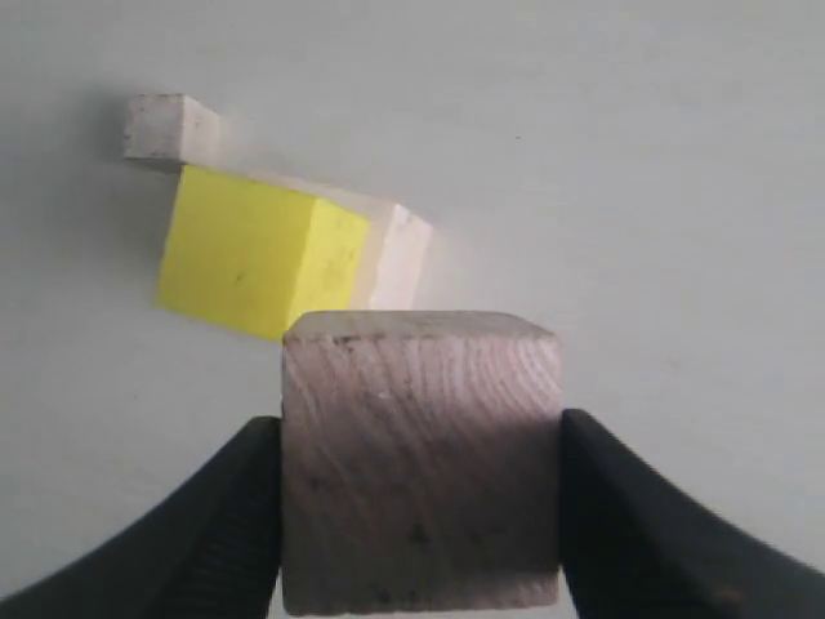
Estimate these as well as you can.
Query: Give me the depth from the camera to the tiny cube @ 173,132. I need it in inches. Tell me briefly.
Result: Roughly 14.6 inches from the viewpoint.
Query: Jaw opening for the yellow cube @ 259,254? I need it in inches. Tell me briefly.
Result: 2.2 inches
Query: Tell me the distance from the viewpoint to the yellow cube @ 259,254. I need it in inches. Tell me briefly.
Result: Approximately 9.6 inches.
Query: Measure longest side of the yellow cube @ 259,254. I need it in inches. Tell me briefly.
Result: About 3.2 inches.
